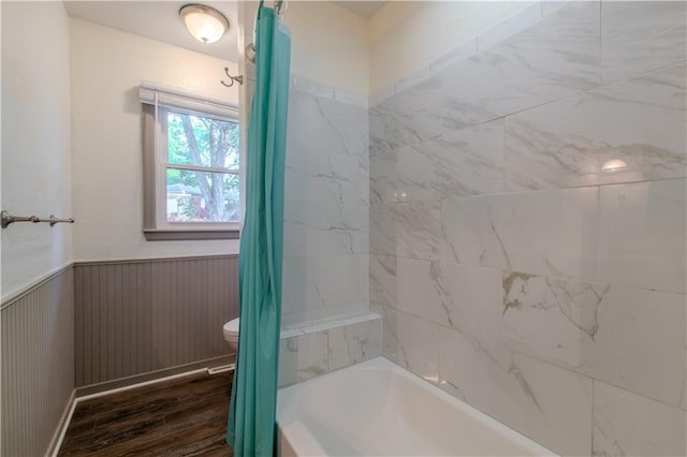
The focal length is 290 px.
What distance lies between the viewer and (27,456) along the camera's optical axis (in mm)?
1188

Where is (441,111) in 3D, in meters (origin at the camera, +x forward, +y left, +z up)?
(1.33, -0.45, 0.54)

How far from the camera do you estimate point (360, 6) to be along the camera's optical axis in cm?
166

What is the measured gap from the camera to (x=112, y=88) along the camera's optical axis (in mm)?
2086

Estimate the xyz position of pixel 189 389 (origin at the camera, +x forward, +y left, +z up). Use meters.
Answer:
(2.12, 1.12, -1.18)

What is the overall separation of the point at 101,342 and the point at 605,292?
2.83 meters

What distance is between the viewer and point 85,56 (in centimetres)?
201

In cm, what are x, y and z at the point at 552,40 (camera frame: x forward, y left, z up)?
(96, -69, 62)

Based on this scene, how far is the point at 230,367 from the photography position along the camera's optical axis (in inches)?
96.5

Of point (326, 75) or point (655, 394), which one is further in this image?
point (326, 75)

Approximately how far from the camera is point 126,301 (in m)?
2.13

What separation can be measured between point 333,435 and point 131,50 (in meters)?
2.84

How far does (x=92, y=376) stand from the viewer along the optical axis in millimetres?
2031

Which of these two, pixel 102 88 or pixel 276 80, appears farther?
pixel 102 88

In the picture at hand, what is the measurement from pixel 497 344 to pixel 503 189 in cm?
60

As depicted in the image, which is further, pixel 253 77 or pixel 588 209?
pixel 253 77

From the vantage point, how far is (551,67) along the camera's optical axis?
0.96 metres

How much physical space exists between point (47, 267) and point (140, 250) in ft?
2.46

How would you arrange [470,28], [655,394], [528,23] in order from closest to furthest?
[655,394] → [528,23] → [470,28]

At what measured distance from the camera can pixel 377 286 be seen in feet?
5.63

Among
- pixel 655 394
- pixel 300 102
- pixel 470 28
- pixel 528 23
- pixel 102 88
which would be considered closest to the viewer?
pixel 655 394

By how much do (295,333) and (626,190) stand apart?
4.47 ft

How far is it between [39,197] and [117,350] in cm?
129
